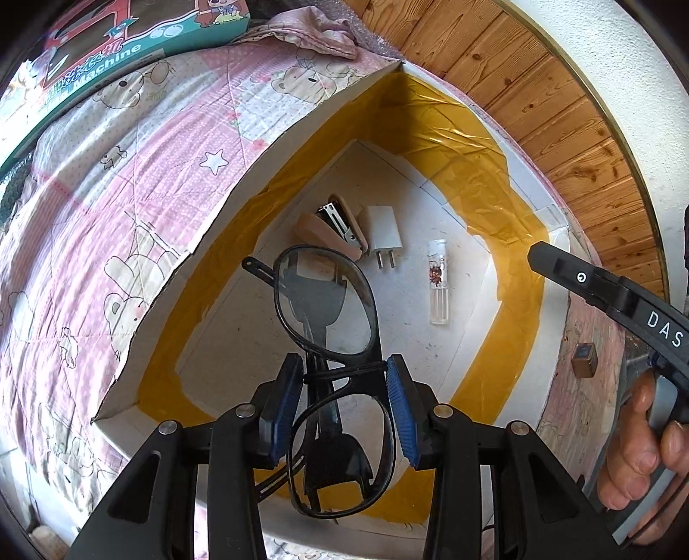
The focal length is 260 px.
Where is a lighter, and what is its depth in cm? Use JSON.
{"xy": [439, 287], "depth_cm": 25.6}
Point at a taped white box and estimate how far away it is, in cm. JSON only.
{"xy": [474, 181], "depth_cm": 22.8}
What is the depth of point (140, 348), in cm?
8.5
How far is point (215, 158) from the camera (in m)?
0.212
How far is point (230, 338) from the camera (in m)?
0.190
